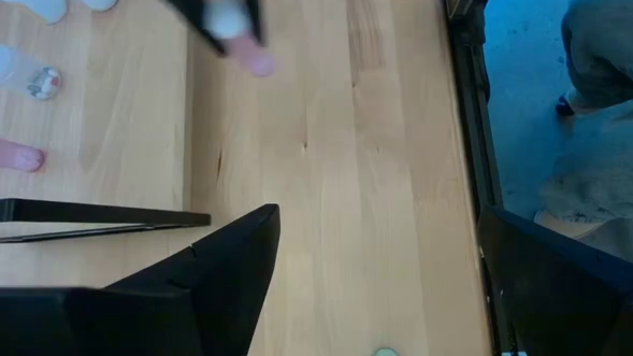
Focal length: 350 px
Input: How do I reposition the tool tip sideways and up or down so it's aimed at the white bottle at [32, 77] (cm)? Roughly is fine.
Output: left: 30cm, up: 2cm
Input: How far does the white bottle at [32, 77] lie from the point of view of this shot (cm)? Roughly is fine.
Output: roughly 32cm
